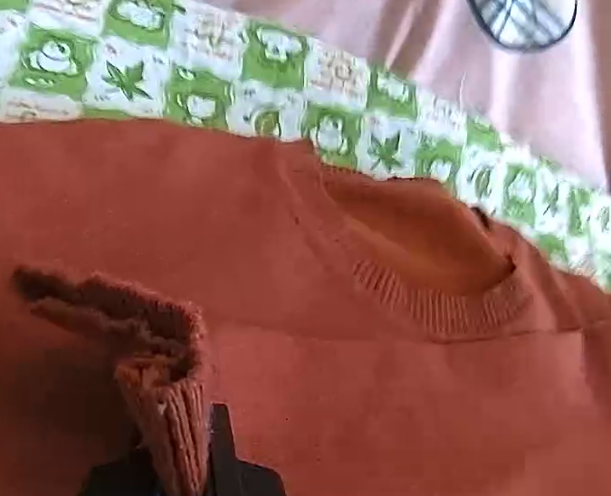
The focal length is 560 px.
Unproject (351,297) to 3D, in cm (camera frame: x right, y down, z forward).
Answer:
(2.1, 2.2, 24.7)

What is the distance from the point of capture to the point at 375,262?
0.884 ft

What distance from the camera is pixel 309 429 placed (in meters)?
0.191

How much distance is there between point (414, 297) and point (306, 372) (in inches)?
3.32

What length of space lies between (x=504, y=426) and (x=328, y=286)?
4.41 inches

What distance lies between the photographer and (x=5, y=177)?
7.27 inches

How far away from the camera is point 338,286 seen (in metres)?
0.247

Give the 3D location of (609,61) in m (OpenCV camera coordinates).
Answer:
(0.264, -0.155, 0.404)

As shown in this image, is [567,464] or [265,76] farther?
[265,76]

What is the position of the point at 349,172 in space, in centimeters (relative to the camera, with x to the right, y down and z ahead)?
(2.5, -4.1, 30.6)

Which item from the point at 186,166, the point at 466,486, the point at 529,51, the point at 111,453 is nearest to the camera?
the point at 111,453

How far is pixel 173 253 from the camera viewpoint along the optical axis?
0.678ft

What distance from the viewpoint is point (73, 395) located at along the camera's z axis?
14.6cm

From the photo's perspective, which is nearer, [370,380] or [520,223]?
[370,380]

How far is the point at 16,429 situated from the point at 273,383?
0.092 metres

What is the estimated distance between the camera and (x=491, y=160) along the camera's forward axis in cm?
38.7

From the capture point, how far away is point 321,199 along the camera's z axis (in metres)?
0.274

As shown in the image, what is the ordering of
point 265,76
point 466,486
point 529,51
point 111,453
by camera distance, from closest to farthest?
point 111,453
point 466,486
point 265,76
point 529,51

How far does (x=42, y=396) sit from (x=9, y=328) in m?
0.025

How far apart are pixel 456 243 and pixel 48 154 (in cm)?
21.2

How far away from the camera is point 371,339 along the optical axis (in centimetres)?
23.8

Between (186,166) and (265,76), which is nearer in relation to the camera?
(186,166)

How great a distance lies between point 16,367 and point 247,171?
0.147 meters
